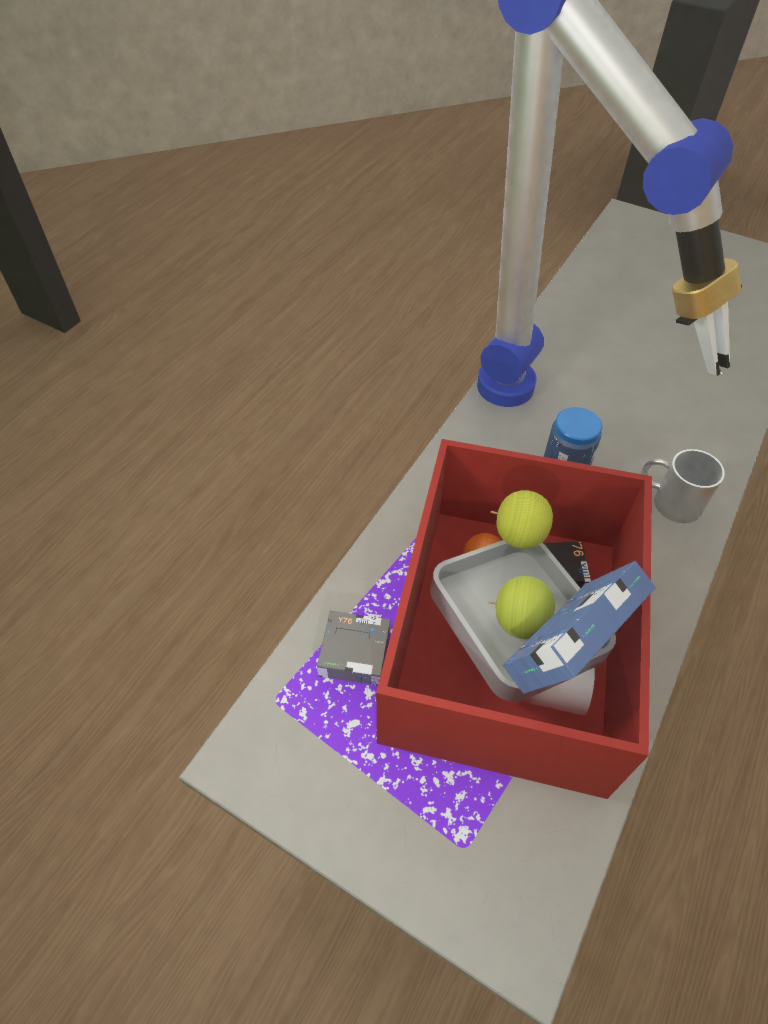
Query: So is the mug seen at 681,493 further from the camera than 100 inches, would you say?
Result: No.
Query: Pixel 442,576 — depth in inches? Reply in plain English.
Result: Roughly 38.3 inches.
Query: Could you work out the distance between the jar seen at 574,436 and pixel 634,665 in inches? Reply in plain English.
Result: I get 15.4 inches.
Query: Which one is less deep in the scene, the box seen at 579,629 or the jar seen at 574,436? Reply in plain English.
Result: Pretty sure it's the box.
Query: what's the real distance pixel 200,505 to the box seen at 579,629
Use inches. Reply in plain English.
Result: It comes to 54.3 inches.
